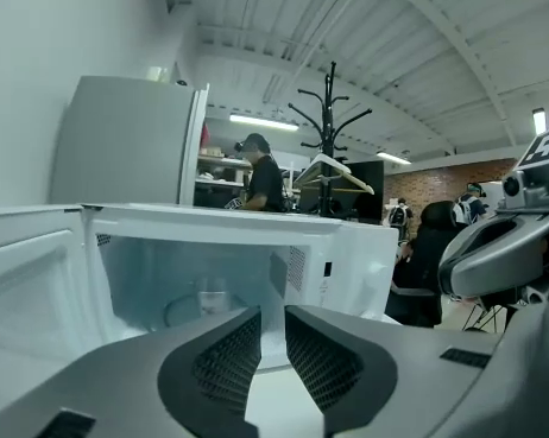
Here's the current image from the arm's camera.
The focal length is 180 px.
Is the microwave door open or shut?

Open

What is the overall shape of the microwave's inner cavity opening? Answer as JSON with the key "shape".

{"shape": "rectangular"}

I want the depth gap: how far behind pixel (340, 318) is pixel (253, 144)? Reply in plain English.

How much farther pixel (253, 144) is than pixel (340, 318) from the camera: 123.0 cm.

Say the depth of pixel (267, 228). Reply in plain English.

The z-distance from the camera to pixel (267, 228) is 22.3 cm.

distance camera the spot at (128, 140)
Reply in plain English.

The image puts the spot at (128, 140) at a depth of 50.1 cm.

I'm trying to tell which is farther from the camera, the person at (260, 182) or pixel (355, 229). Reply in plain English.

Of the two, the person at (260, 182) and pixel (355, 229), the farther is the person at (260, 182).

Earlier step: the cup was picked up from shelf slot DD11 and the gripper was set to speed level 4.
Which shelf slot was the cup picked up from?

Slot DD11

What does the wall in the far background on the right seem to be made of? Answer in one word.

Brick

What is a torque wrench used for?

Tightening bolts to a set torque

